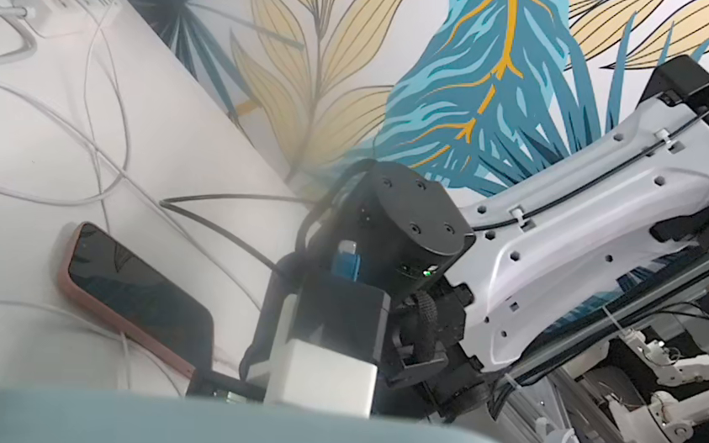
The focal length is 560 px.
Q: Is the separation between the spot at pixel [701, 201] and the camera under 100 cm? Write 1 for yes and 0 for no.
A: 1
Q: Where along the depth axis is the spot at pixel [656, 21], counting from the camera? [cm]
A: 80.3 cm
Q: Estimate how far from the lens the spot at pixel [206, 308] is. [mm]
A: 508 mm
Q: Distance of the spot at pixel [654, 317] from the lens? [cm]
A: 91.2 cm
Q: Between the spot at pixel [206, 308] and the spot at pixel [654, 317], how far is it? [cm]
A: 67.0 cm
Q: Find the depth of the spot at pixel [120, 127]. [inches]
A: 22.6 in
